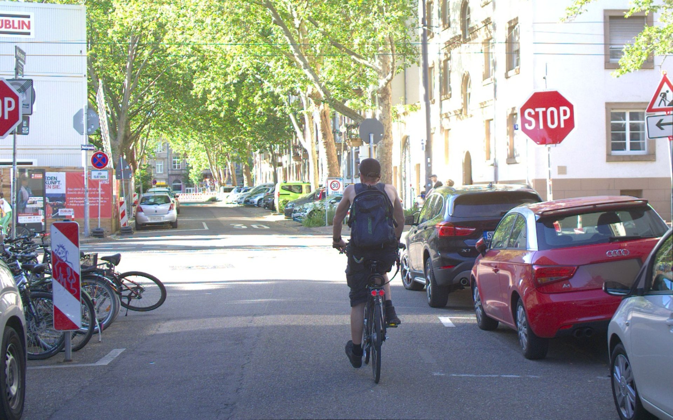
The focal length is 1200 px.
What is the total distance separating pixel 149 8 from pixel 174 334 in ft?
118

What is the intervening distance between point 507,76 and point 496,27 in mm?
2689

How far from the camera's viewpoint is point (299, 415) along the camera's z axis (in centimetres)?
814

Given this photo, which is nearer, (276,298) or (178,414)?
(178,414)

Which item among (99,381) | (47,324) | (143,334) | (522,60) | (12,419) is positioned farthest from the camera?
(522,60)

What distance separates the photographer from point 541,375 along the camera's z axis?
10273 mm

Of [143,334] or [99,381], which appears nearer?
[99,381]

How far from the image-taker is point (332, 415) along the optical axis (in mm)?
8194

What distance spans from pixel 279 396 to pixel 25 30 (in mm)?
39702

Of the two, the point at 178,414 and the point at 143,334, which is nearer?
the point at 178,414

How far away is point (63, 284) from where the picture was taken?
36.5 feet

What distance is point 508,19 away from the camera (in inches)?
1796

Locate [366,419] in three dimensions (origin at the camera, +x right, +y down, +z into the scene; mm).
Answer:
(215, 1427, 8077)

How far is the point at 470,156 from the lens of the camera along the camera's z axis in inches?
2053

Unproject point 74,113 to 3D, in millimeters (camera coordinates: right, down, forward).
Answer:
(-10147, -3568, 46909)

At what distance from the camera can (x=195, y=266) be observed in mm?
25255

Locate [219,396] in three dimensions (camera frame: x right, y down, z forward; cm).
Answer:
(-84, 140, 888)

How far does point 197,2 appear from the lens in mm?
48327

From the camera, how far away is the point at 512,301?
1189 cm

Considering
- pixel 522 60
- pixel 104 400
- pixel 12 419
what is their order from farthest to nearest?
pixel 522 60
pixel 104 400
pixel 12 419

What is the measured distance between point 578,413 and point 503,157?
39.8m

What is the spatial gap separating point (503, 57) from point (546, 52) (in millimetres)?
6445

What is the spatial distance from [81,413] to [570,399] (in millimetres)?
3596
